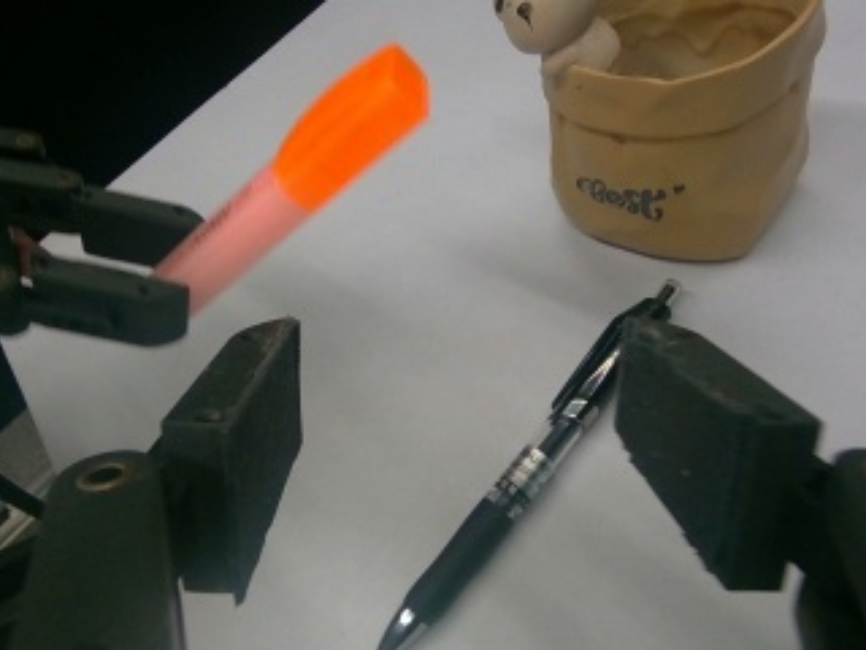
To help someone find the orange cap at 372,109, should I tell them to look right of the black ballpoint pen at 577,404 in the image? no
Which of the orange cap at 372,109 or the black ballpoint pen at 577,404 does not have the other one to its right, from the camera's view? the black ballpoint pen
